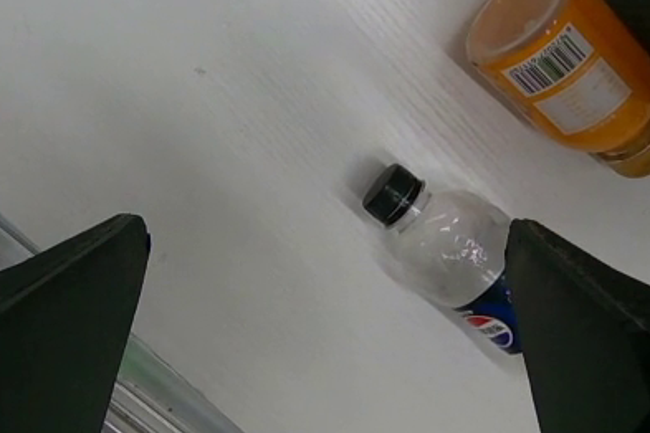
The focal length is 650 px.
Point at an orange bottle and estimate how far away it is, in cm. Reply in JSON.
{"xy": [548, 43], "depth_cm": 28.4}
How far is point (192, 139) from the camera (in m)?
0.355
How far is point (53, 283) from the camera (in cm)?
10.4
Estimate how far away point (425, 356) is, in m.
0.389
